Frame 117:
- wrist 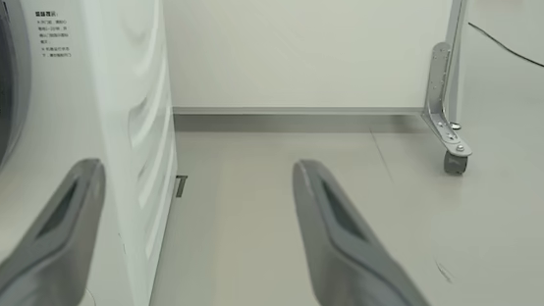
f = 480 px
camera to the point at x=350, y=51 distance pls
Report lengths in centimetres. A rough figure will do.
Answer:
111 cm
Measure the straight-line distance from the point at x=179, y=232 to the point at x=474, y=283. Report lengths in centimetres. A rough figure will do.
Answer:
49 cm
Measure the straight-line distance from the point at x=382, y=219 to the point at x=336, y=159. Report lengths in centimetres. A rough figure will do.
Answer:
23 cm
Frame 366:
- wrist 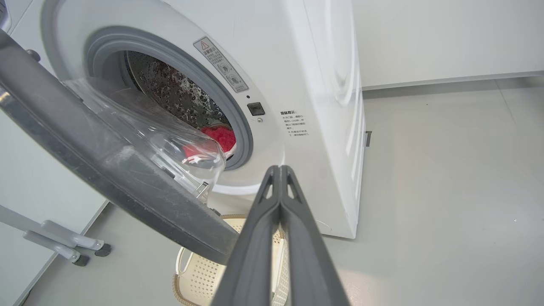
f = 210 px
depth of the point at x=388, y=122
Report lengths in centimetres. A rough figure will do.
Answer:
80 cm
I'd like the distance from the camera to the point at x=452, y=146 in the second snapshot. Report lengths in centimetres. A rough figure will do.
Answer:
64 cm
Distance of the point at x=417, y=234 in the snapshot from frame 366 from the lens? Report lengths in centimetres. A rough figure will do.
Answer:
52 cm
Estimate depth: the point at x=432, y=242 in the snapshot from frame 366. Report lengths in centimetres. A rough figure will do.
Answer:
50 cm
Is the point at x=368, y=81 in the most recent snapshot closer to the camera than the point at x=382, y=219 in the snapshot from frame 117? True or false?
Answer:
true
